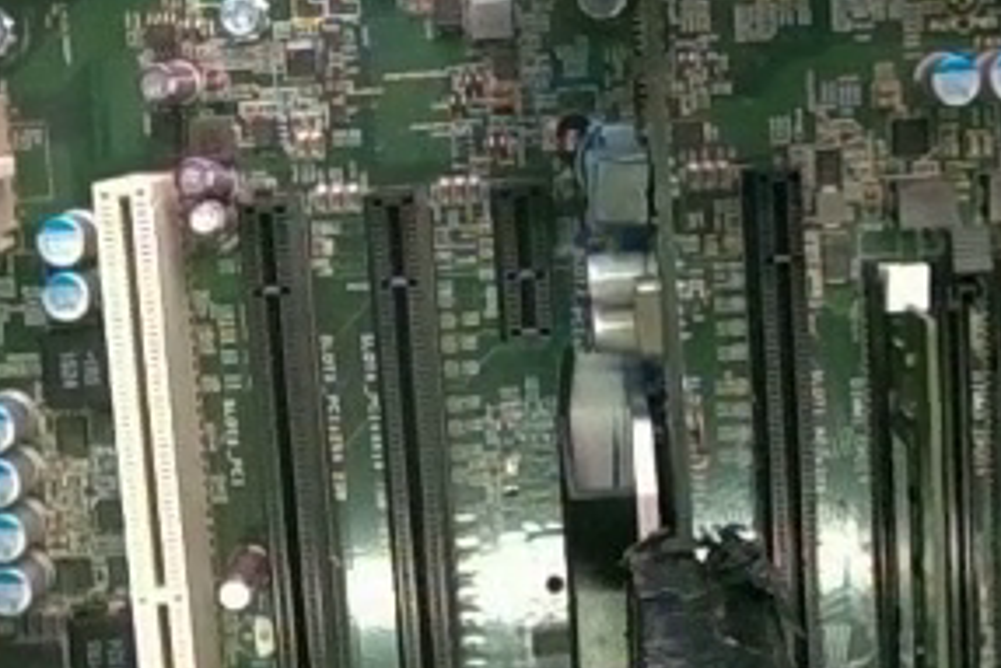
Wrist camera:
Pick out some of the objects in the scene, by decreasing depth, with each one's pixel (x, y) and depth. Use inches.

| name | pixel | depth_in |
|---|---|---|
| black memory slot | [523, 215] | 8.8 |
| blue capacitor | [64, 239] | 8.7 |
| blue capacitor | [953, 78] | 8.6 |

